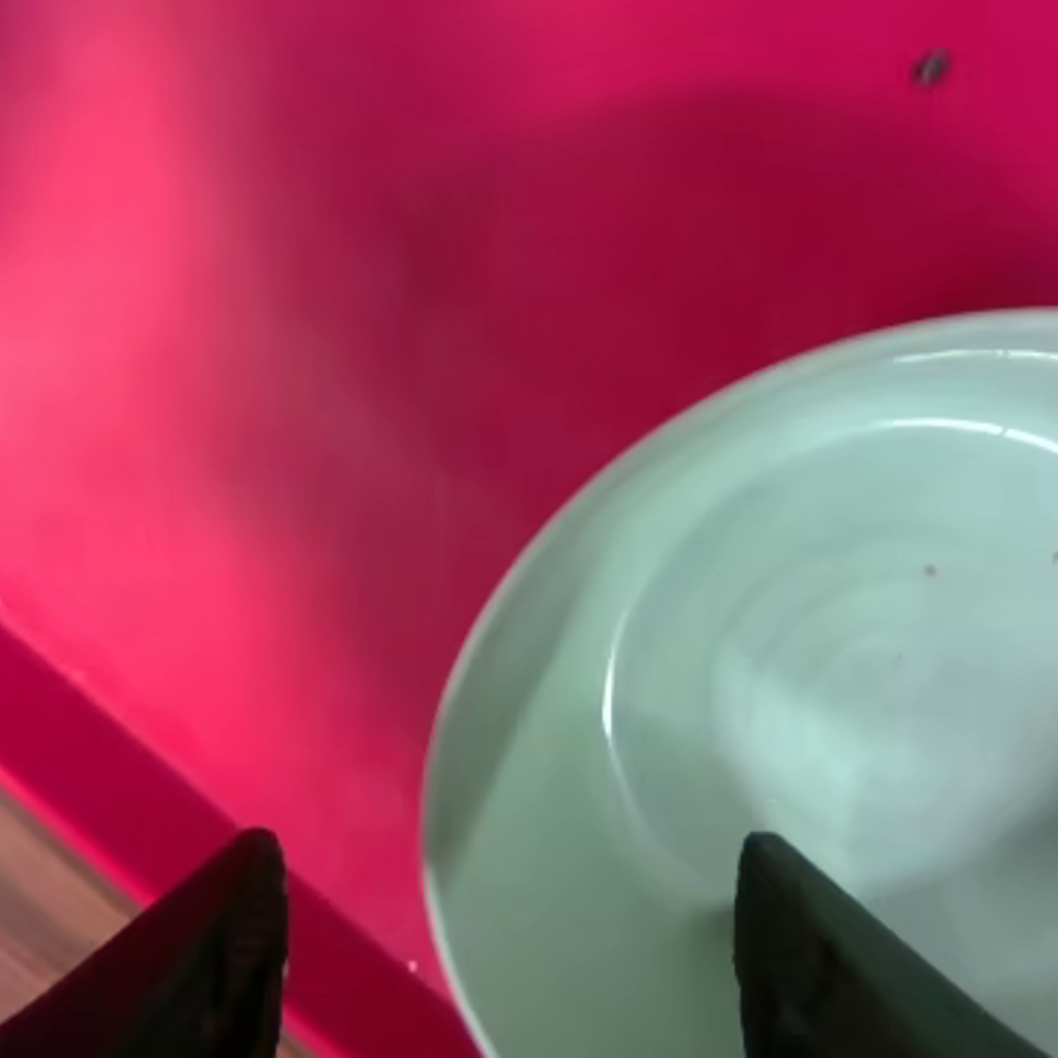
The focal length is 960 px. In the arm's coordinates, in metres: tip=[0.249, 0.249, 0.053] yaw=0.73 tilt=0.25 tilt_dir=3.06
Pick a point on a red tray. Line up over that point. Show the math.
Red tray: pixel (260, 274)
Where the gripper would land: (548, 739)
Gap right in the image ≈ -0.049 m
Gap up in the image ≈ 0.057 m
Image right, in the arm's axes = (cos(yaw), sin(yaw)) = (cos(0.73), sin(0.73)) = (0.745, 0.667)
Image up, in the arm's axes = (-sin(yaw), cos(yaw)) = (-0.667, 0.745)
Move = gap right * image right + gap up * image up = -0.049 * (0.745, 0.667) + 0.057 * (-0.667, 0.745) = (-0.075, 0.010) m
Target = tip + move = (0.249, 0.249) + (-0.075, 0.010) = (0.174, 0.259) m
Length of the move = sqrt((-0.075)^2 + 0.010^2) = 0.076 m
Lined up before the move (within 0.02 m)? 0.076 >= 0.02, so no
